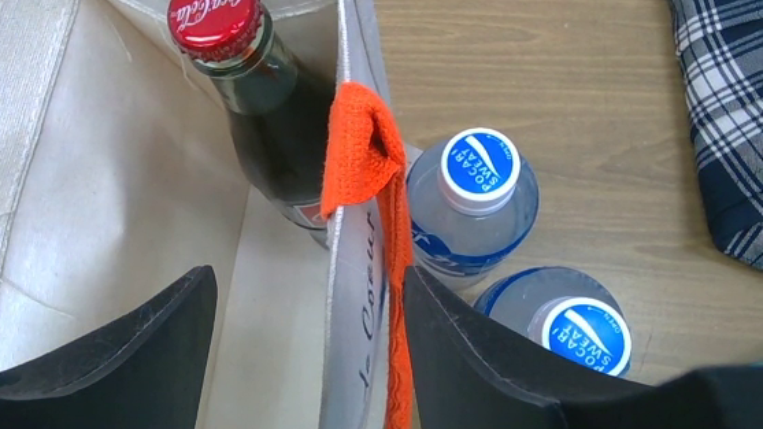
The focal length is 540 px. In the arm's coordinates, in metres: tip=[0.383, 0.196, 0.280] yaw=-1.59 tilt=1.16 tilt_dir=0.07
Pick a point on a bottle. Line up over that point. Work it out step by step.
Bottle: at (471, 188)
Spot straight below the gripper: (390, 330)
Offset right in the picture ≈ 0.050 m
Offset up in the picture ≈ 0.040 m
Picture right, in the arm's axes = (cos(yaw), sin(yaw)) = (cos(-1.59), sin(-1.59)) = (-0.019, -1.000)
Picture up, in the arm's axes = (-sin(yaw), cos(yaw)) = (1.000, -0.019)
Move = offset right · picture right + offset up · picture up = 0.050 · (-0.019, -1.000) + 0.040 · (1.000, -0.019) = (0.039, -0.051) m
Target = tip + move = (0.383, 0.196) + (0.039, -0.051) = (0.422, 0.145) m
Length of the move = √(0.039² + (-0.051)²) = 0.064 m
Lined up before the move (within 0.02 m)? 0.064 ≥ 0.02, so no
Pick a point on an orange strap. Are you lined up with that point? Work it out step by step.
Orange strap: at (366, 165)
Spot straight below the gripper: (390, 330)
Offset right in the picture ≈ 0.017 m (measured parallel to the ground, though from here the point appears left of the landing spot)
Offset up in the picture ≈ 0.033 m
Picture right, in the arm's axes = (cos(yaw), sin(yaw)) = (cos(-1.59), sin(-1.59)) = (-0.019, -1.000)
Picture up, in the arm's axes = (-sin(yaw), cos(yaw)) = (1.000, -0.019)
Move = offset right · picture right + offset up · picture up = 0.017 · (-0.019, -1.000) + 0.033 · (1.000, -0.019) = (0.033, -0.018) m
Target = tip + move = (0.383, 0.196) + (0.033, -0.018) = (0.416, 0.178) m
Length of the move = √(0.033² + (-0.018)²) = 0.038 m
Lined up (within 0.02 m)? 0.038 ≥ 0.02, so no
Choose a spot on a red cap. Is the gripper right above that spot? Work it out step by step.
Red cap: at (213, 14)
Spot straight below the gripper: (390, 330)
Offset right in the picture ≈ -0.020 m
Offset up in the picture ≈ 0.071 m
Picture right, in the arm's axes = (cos(yaw), sin(yaw)) = (cos(-1.59), sin(-1.59)) = (-0.019, -1.000)
Picture up, in the arm's axes = (-sin(yaw), cos(yaw)) = (1.000, -0.019)
Move = offset right · picture right + offset up · picture up = -0.020 · (-0.019, -1.000) + 0.071 · (1.000, -0.019) = (0.071, 0.019) m
Target = tip + move = (0.383, 0.196) + (0.071, 0.019) = (0.454, 0.215) m
Length of the move = √(0.071² + 0.019²) = 0.073 m
Lined up (within 0.02 m)? 0.073 ≥ 0.02, so no
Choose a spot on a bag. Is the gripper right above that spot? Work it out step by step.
Bag: at (95, 184)
Spot straight below the gripper: (390, 330)
Offset right in the picture ≈ -0.112 m
Offset up in the picture ≈ 0.055 m
Picture right, in the arm's axes = (cos(yaw), sin(yaw)) = (cos(-1.59), sin(-1.59)) = (-0.019, -1.000)
Picture up, in the arm's axes = (-sin(yaw), cos(yaw)) = (1.000, -0.019)
Move = offset right · picture right + offset up · picture up = -0.112 · (-0.019, -1.000) + 0.055 · (1.000, -0.019) = (0.057, 0.111) m
Target = tip + move = (0.383, 0.196) + (0.057, 0.111) = (0.440, 0.307) m
Length of the move = √(0.057² + 0.111²) = 0.125 m
Lined up (within 0.02 m)? 0.125 ≥ 0.02, so no
